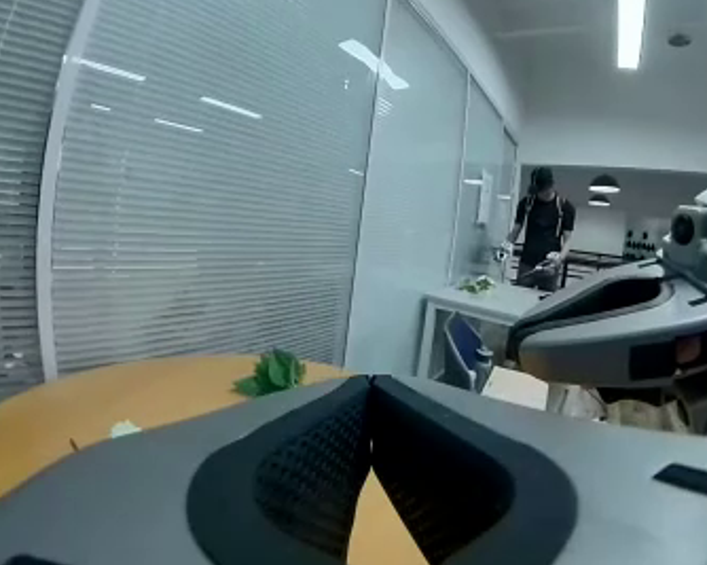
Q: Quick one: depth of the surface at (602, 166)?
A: 3.29 m
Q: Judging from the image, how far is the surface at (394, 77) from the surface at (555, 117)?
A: 3.36 m
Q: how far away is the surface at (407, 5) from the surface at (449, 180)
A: 1.22 m
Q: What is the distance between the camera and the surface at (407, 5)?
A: 1.40 m
